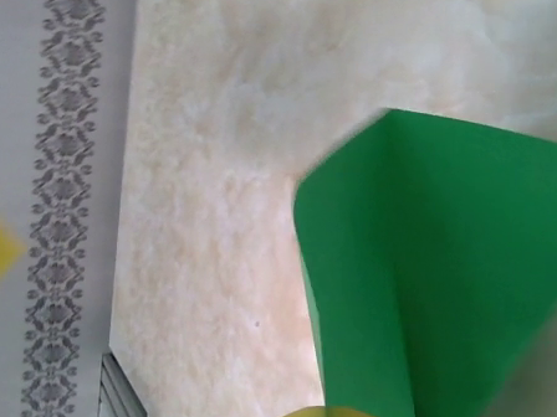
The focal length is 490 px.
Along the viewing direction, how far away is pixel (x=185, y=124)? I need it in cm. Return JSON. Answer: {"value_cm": 46.8}
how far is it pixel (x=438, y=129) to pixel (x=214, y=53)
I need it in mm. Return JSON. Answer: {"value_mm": 327}
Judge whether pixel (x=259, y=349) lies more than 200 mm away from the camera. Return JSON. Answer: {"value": true}
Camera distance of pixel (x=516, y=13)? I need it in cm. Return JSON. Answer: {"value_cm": 17.0}
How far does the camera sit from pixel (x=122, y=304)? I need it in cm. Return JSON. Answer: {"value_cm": 63.9}
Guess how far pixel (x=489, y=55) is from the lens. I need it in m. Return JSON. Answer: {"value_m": 0.178}
